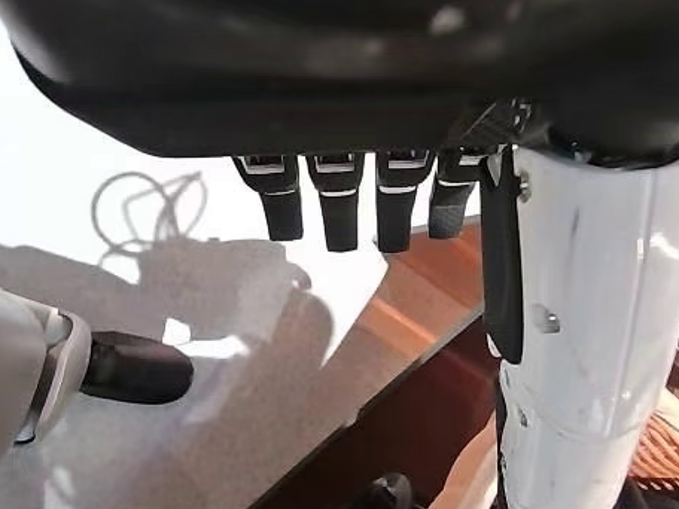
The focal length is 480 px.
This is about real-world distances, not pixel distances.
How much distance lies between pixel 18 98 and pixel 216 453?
1.316ft

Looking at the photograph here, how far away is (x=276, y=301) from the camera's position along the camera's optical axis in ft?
1.824

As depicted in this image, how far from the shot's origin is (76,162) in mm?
499

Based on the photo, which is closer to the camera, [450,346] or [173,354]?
[450,346]

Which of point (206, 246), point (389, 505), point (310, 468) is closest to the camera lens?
point (389, 505)

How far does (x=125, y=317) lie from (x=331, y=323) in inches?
8.71

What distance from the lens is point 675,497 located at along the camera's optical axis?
0.236 meters

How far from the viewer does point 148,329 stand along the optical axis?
0.500 metres

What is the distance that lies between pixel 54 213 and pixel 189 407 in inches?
9.13

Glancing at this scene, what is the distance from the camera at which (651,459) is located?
24.5cm

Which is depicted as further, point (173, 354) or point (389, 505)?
point (173, 354)

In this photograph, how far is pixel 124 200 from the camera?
20.06 inches

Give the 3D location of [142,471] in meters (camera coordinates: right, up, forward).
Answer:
(-0.195, -0.215, 0.476)

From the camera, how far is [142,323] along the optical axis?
49.9cm

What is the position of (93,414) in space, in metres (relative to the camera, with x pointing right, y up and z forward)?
(-0.237, -0.155, 0.470)

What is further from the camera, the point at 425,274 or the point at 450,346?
the point at 425,274

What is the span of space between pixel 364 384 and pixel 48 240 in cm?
36.6

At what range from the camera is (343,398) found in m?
0.564

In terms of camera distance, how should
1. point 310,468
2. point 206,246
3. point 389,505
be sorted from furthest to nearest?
point 206,246 → point 310,468 → point 389,505

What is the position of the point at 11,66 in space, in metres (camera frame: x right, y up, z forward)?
(-0.316, 0.181, 0.492)

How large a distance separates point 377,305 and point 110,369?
0.303 m

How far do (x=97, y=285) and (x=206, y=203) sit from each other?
13.7 cm

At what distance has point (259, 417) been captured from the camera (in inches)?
20.71
